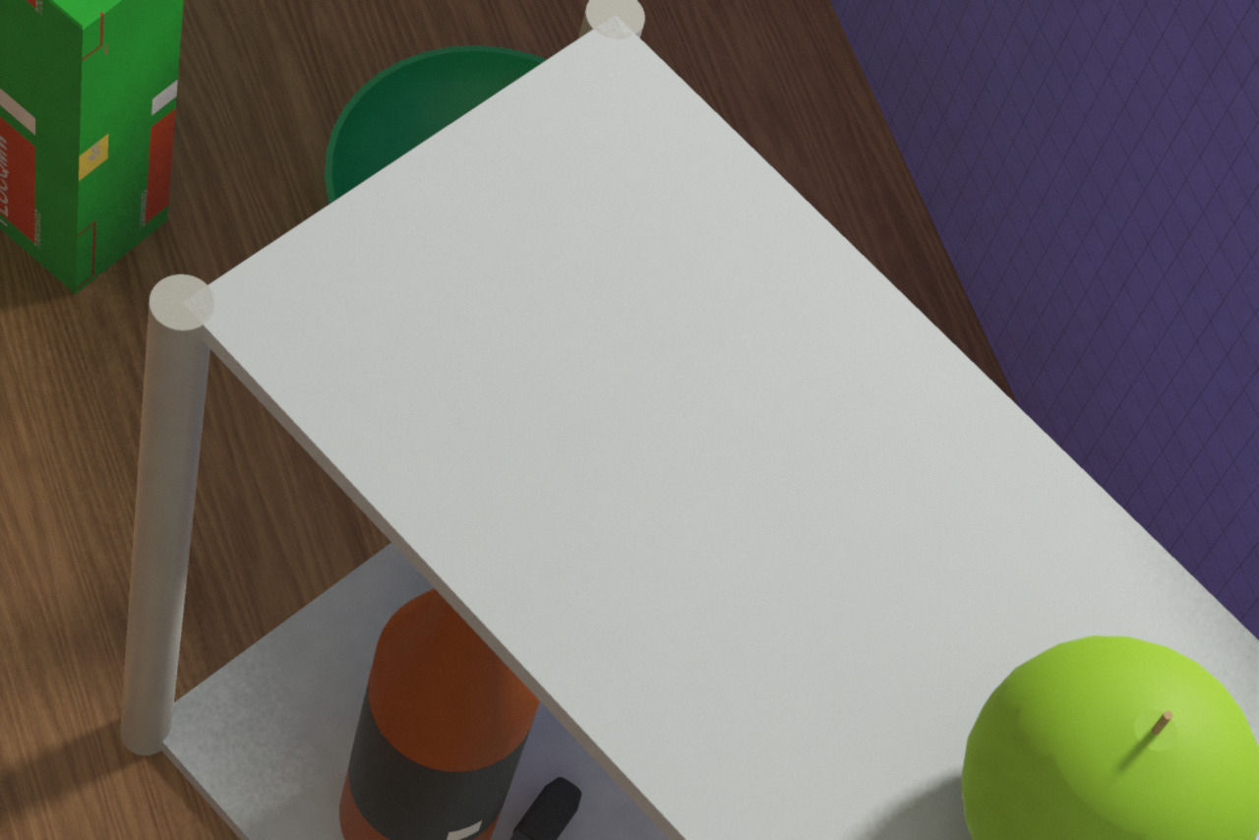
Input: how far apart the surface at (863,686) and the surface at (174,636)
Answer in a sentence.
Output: That's roughly 0.311 m.
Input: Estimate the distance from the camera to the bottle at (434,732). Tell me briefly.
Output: Maybe 1.037 m.
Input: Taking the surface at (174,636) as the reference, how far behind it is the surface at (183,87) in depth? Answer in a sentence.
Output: Depth difference is 0.238 m.
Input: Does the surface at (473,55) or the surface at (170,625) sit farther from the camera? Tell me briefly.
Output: Looks like the surface at (473,55).
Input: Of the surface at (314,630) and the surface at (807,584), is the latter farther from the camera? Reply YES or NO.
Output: NO
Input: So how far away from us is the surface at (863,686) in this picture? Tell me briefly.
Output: Approximately 0.880 m.
